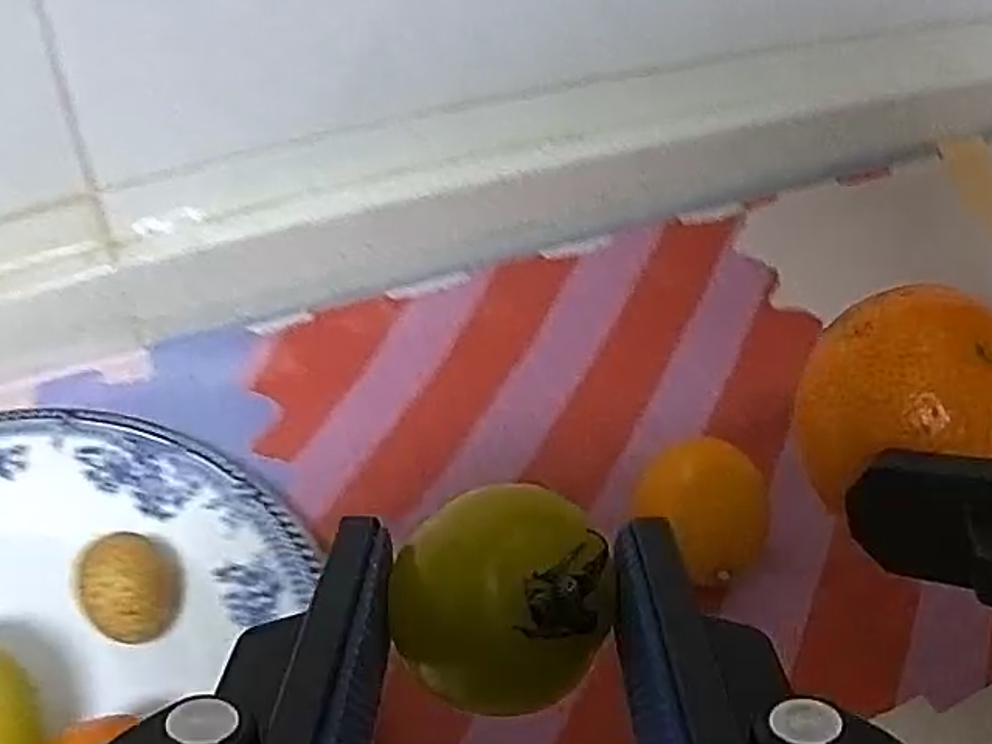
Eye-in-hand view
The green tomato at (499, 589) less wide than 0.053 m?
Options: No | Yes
Yes
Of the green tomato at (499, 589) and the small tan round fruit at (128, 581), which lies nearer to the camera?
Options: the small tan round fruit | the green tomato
the green tomato
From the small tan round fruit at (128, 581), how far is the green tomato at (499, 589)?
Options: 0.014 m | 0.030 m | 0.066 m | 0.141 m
0.141 m
